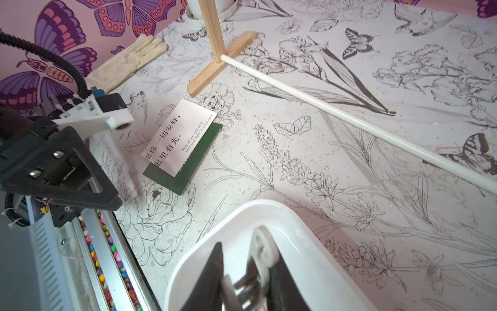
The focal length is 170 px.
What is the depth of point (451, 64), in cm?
30.3
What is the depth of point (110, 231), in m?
0.289
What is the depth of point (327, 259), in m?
0.162
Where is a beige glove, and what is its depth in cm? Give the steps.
Location: (149, 47)
Edge pixels: (93, 86), (160, 38)
Apparent span = sqrt((160 - 93)**2 + (86 - 38)**2) = 82 px
Physical span ~ 22.6 cm
Depth = focal length * physical span / apparent span = 170 * 22.6 / 82 = 46.9 cm
